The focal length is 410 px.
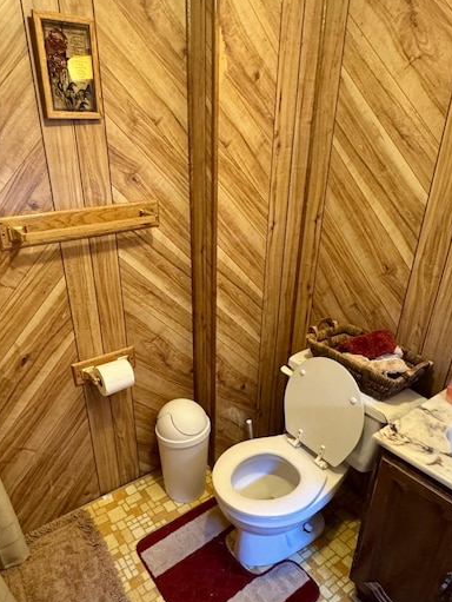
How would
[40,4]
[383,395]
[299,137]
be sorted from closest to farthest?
[40,4] → [383,395] → [299,137]

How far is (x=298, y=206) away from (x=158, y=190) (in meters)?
0.66

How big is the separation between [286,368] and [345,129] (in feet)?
3.31

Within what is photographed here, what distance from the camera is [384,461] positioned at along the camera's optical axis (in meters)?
1.27

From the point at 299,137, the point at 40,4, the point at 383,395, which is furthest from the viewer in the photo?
the point at 299,137

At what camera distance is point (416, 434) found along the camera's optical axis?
1.29m

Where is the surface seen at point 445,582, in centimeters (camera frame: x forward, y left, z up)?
(118, -63, -82)

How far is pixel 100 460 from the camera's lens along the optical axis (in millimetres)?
1853

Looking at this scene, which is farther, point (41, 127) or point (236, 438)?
point (236, 438)

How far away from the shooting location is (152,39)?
5.02 ft

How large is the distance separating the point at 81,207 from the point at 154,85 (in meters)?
0.53

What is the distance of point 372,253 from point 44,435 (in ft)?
5.13

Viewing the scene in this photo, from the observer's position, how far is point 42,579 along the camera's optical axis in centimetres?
153

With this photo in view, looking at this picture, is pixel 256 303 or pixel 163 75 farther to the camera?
pixel 256 303

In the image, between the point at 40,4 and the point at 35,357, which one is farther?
the point at 35,357

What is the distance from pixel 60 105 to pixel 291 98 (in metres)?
0.90

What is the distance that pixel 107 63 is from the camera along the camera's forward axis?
1.45 m

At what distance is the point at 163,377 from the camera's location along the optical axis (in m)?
1.95

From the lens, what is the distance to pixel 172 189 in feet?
5.70

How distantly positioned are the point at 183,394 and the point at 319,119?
139 centimetres

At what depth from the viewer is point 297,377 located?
5.74 ft

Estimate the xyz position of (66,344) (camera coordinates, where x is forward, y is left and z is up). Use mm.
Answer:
(1605, 649, -181)

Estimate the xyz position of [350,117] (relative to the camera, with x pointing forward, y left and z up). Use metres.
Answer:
(1.74, -0.48, 0.71)
